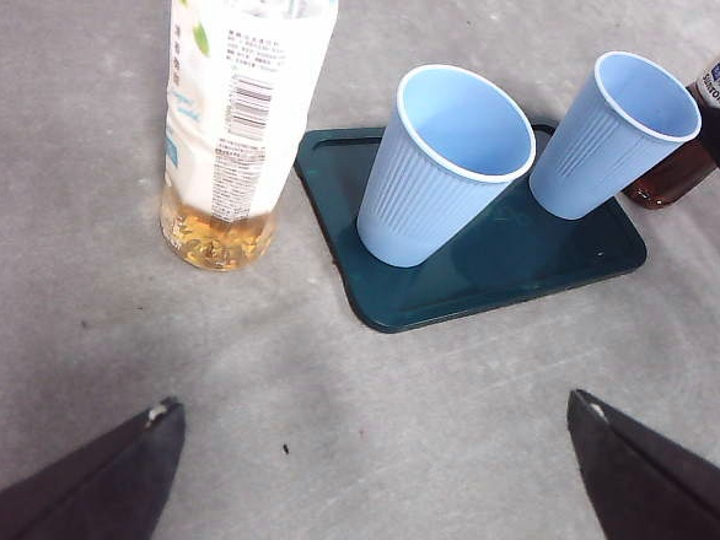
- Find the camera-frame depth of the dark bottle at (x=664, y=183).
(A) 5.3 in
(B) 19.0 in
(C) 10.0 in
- B
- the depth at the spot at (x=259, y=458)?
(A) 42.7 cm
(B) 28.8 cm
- B
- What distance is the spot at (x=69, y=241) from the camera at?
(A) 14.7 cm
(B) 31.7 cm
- B
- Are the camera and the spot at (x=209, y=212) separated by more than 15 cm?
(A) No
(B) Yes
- B
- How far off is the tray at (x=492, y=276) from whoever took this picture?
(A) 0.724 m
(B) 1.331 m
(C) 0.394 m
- C
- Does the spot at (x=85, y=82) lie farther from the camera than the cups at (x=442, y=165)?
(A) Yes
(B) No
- A
